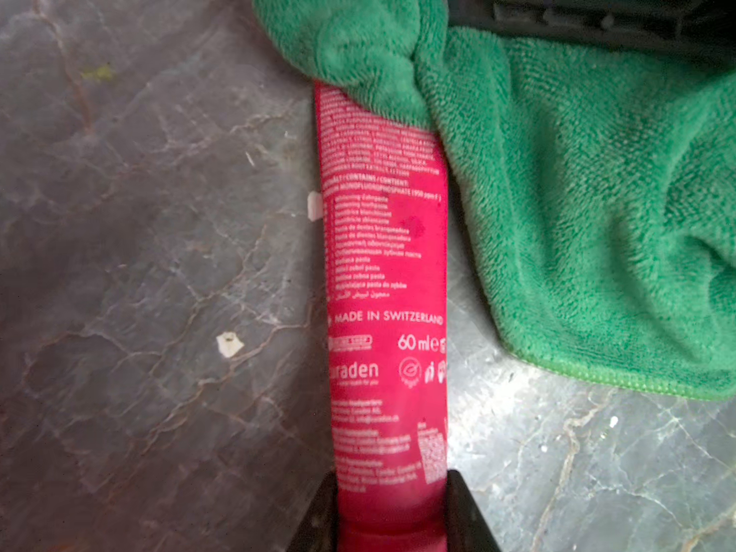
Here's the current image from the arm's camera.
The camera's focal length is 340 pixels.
(1) Which direction, right or left in the image, do you nudge the small white scrap @ column 230, row 345 to move it farther from the red toothpaste tube @ column 380, row 159?
Solution: Left
(2) Does a push to the right in the image carry the small white scrap @ column 230, row 345 toward or away from the red toothpaste tube @ column 380, row 159?
Solution: Toward
